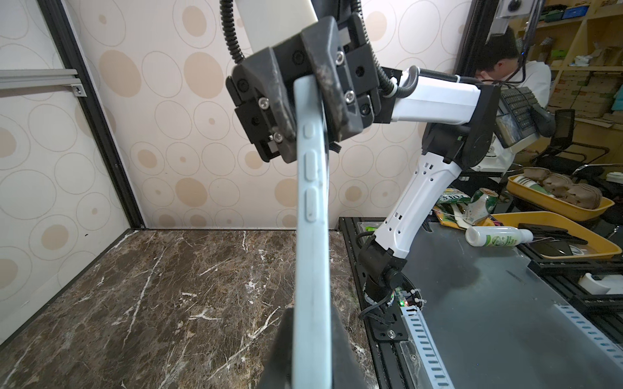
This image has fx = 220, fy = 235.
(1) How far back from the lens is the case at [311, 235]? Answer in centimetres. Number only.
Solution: 7.1
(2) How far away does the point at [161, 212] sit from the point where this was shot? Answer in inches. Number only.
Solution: 30.8
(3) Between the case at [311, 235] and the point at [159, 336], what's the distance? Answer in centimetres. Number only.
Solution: 54.0
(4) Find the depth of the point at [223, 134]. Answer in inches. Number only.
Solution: 26.1
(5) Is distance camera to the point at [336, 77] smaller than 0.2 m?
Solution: yes
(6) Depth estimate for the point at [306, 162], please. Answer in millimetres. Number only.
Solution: 80
